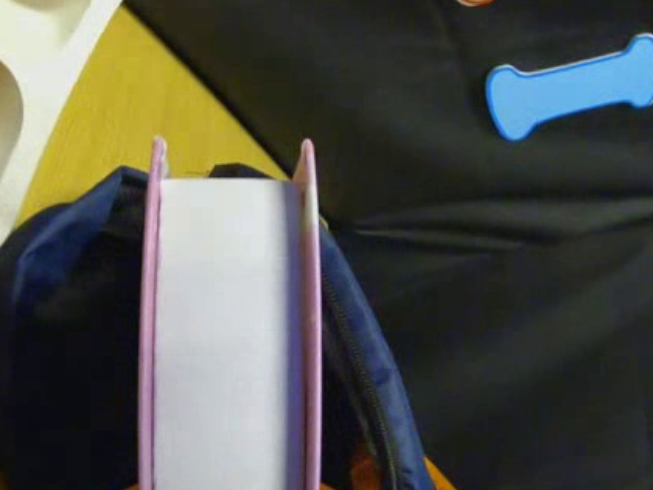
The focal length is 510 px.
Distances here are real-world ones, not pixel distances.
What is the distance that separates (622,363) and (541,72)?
0.591 m

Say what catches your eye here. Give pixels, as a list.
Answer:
- dark blue schoolbag [45, 378]

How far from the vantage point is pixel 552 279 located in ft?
2.852

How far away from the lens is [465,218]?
2.973 ft

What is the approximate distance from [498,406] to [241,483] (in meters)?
0.848

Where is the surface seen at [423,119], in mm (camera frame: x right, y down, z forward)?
(139, -198, 667)

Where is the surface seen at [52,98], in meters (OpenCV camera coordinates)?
(-0.087, -0.057, 0.140)

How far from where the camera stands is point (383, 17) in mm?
496

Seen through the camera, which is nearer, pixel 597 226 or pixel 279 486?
pixel 279 486

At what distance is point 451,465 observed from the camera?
36.11 inches

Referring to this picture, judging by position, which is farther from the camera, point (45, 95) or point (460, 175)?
point (460, 175)

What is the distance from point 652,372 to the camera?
0.779 meters

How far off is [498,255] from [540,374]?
264mm

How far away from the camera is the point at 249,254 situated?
97mm

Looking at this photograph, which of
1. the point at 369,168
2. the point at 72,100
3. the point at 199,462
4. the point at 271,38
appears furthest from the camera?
the point at 369,168

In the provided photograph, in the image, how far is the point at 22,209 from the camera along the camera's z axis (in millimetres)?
294

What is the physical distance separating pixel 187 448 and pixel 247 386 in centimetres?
1.8

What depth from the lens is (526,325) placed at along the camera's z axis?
0.829 metres
